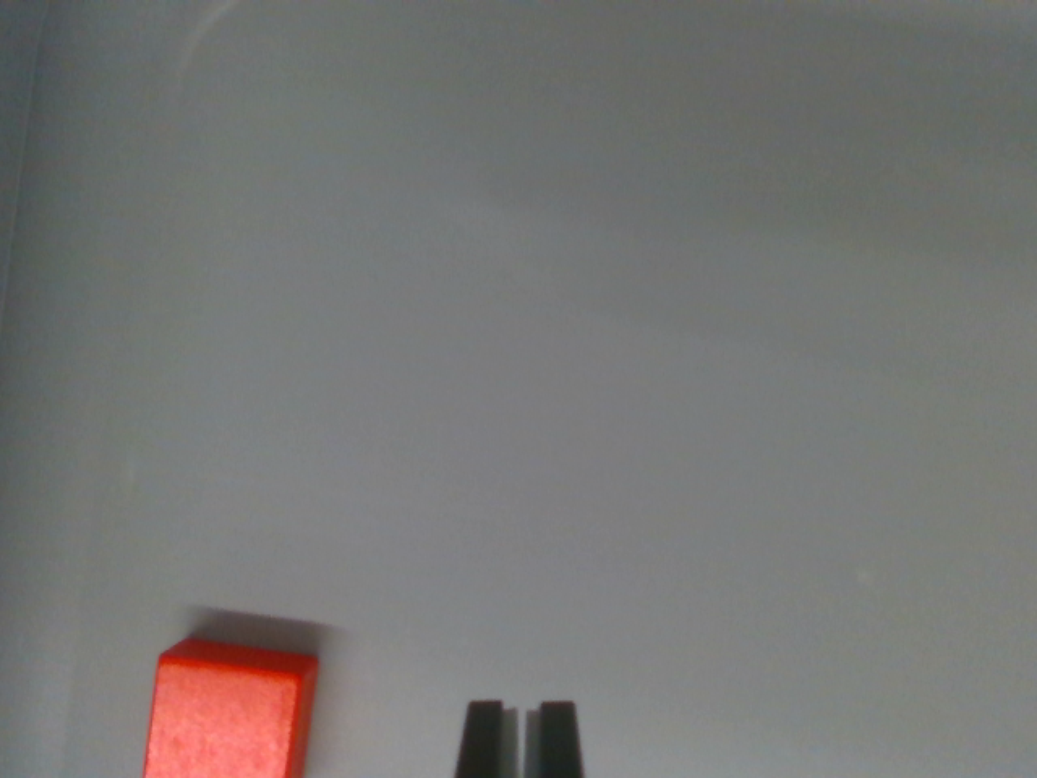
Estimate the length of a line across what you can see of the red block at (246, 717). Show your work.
Physical size ≈ 4.7 cm
Edge pixels: (153, 706), (308, 725)
Apparent size = sqrt((308 - 153)^2 + (725 - 706)^2) = 156 px
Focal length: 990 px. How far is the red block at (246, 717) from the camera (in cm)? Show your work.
Distance = focal length * physical size / apparent size = 990 * 4.7 / 156 = 29.8 cm
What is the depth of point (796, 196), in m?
0.312
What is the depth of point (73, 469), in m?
0.324
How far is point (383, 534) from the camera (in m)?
0.321
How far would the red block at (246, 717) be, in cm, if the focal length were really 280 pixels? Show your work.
Distance = focal length * physical size / apparent size = 280 * 4.7 / 156 = 8.4 cm
